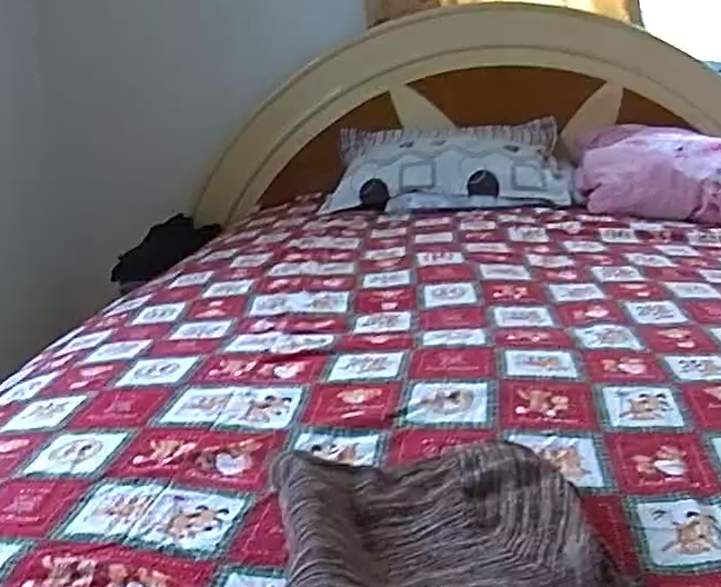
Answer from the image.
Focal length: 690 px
Estimate how far the spot at pixel (576,146) lies from the curved headboard near (489,50) in the physical scene. Use metres. Just the number.
0.36
From the camera's point of view, is the spot at pixel (606,451) or the patterned pillow near (450,167) farther away?
patterned pillow near (450,167)
Please determine how far apart the spot at pixel (717,81) and the patterned pillow near (450,167) are. Use metres. Just the number.
0.88
At what distance from the camera does the curved headboard near (489,50) appear? Use metres. Just the number.
1.84
What's the distance to the spot at pixel (142,192) from the camera position? Use metres. Just the number.
2.15
At what distance from the camera does the spot at pixel (291,226) appear? Use metres. Just the number.
1.62
What's the camera's distance to the spot at pixel (576,146)? Use metres. Just the number.
1.86
What's the z-distance of the spot at pixel (54,393) from the camera? Use metres. Just the number.
0.76
